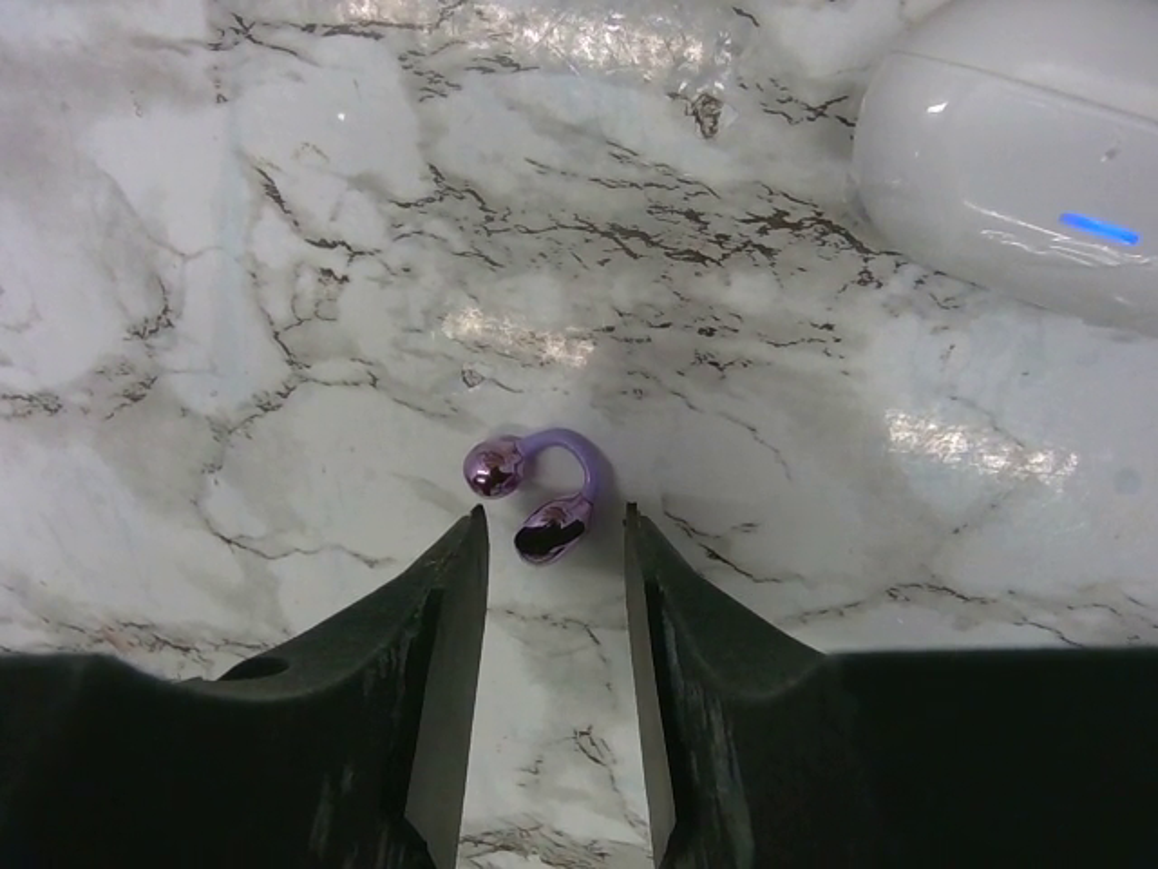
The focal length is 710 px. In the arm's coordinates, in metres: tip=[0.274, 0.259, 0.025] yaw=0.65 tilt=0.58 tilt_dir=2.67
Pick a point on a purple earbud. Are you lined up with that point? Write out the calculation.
Purple earbud: pixel (552, 529)
Where the gripper would land: (558, 527)
Gap right in the picture ~ -0.001 m
Gap up in the picture ~ -0.001 m
Picture right, in the arm's axes = (cos(yaw), sin(yaw)) = (cos(0.65), sin(0.65)) = (0.796, 0.605)
Picture up, in the arm's axes = (-sin(yaw), cos(yaw)) = (-0.605, 0.796)
Move = gap right * picture right + gap up * picture up = -0.001 * (0.796, 0.605) + (-0.001) * (-0.605, 0.796) = (0.000, -0.001) m
Target = tip + move = (0.274, 0.259) + (0.000, -0.001) = (0.274, 0.258) m
Distance to move = sqrt(0.000**2 + (-0.001)**2) = 0.001 m
Lined up (within 0.02 m)? 0.001 < 0.02, so yes
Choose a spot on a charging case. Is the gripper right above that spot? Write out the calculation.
Charging case: pixel (1006, 149)
Where the gripper would land: (558, 527)
Gap right in the picture ~ 0.069 m
Gap up in the picture ~ 0.073 m
Picture right, in the arm's axes = (cos(yaw), sin(yaw)) = (cos(0.65), sin(0.65)) = (0.796, 0.605)
Picture up, in the arm's axes = (-sin(yaw), cos(yaw)) = (-0.605, 0.796)
Move = gap right * picture right + gap up * picture up = 0.069 * (0.796, 0.605) + 0.073 * (-0.605, 0.796) = (0.011, 0.100) m
Target = tip + move = (0.274, 0.259) + (0.011, 0.100) = (0.285, 0.359) m
Distance to move = sqrt(0.011**2 + 0.100**2) = 0.101 m
Lined up (within 0.02 m)? 0.101 >= 0.02, so no
